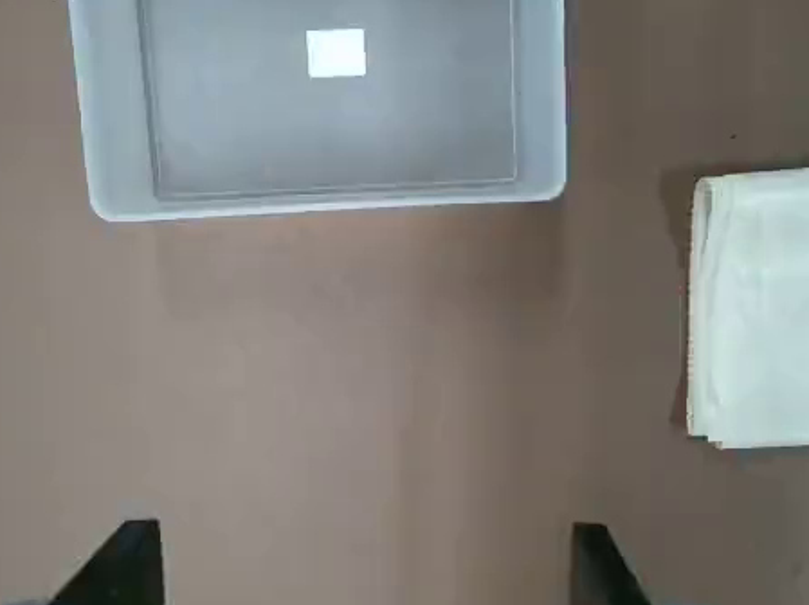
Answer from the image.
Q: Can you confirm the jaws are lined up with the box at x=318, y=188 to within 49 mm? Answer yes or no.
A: no
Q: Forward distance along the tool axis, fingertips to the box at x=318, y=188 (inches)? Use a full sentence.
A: The along-axis distance from the fingertips to the box at x=318, y=188 works out to 16.9 in.
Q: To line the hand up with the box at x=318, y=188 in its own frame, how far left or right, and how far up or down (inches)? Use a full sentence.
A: To line the gripper up with the box at x=318, y=188 in its own frame, it should move 2.9 in left and 3.7 in up.
